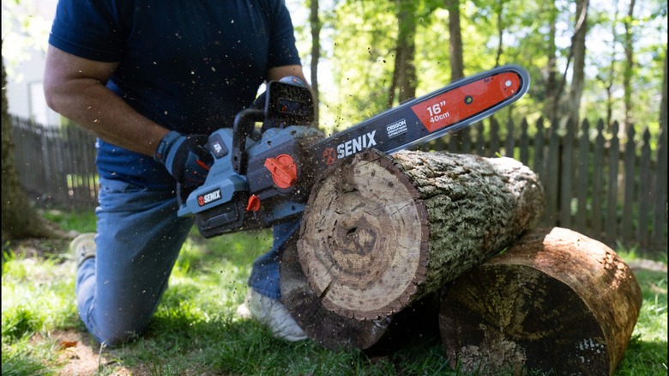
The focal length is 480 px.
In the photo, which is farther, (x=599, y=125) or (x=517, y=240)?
(x=599, y=125)

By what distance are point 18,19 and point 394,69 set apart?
8864 millimetres

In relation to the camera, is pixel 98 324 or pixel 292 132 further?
pixel 98 324

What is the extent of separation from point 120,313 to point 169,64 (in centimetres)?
134

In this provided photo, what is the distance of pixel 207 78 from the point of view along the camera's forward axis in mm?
2500

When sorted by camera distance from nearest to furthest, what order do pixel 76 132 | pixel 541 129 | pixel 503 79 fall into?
pixel 503 79, pixel 541 129, pixel 76 132

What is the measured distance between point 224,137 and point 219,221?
0.36m

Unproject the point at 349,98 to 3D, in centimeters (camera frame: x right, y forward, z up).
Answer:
(6, 199, 37)

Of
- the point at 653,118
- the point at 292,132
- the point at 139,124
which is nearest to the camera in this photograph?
the point at 292,132

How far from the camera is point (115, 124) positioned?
227 centimetres

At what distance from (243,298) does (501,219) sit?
1.74 meters

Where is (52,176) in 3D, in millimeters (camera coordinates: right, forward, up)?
(-5130, 8750, 211)

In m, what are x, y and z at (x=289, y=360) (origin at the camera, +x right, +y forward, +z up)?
(-0.21, 2.20, -0.79)

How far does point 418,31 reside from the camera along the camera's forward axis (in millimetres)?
3398

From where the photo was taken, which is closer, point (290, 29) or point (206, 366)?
point (206, 366)

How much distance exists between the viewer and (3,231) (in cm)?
487

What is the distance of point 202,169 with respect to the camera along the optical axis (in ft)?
7.02

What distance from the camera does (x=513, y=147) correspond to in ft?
17.4

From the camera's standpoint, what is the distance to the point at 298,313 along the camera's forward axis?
242cm

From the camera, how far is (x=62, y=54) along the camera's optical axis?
2199 millimetres

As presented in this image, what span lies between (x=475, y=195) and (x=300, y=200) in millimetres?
692

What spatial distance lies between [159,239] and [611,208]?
16.1 ft

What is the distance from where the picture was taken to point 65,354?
2.49 meters
